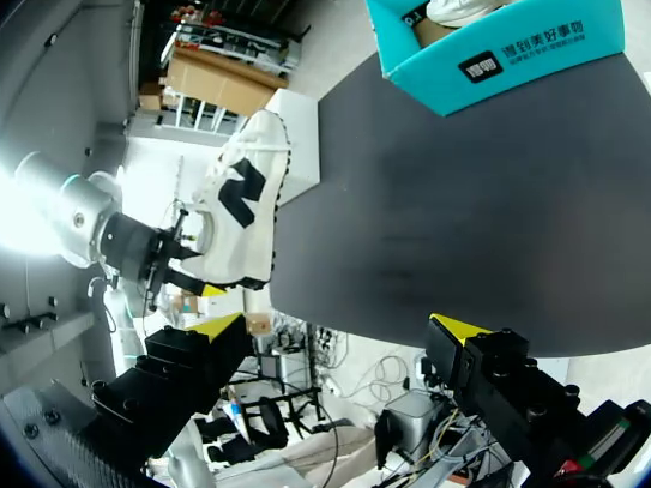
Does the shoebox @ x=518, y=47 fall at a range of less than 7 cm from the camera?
no

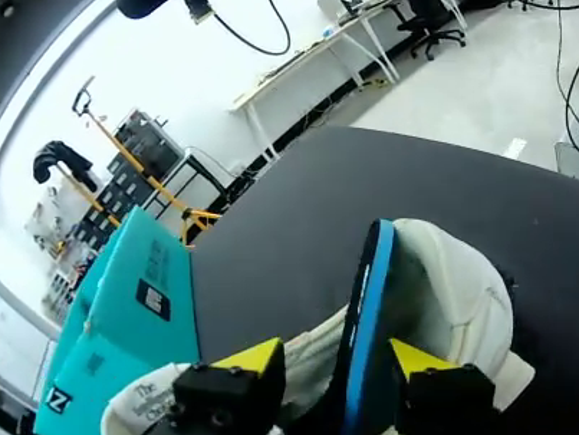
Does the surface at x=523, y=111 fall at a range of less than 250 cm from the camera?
yes

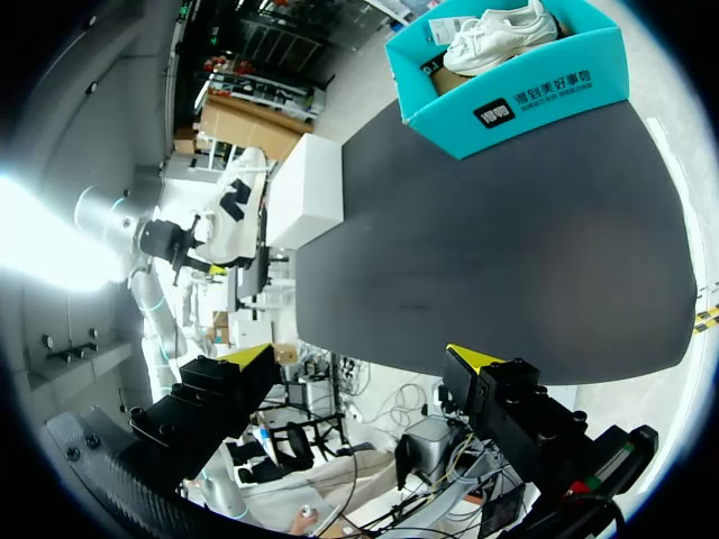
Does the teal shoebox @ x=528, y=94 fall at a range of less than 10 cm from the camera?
no

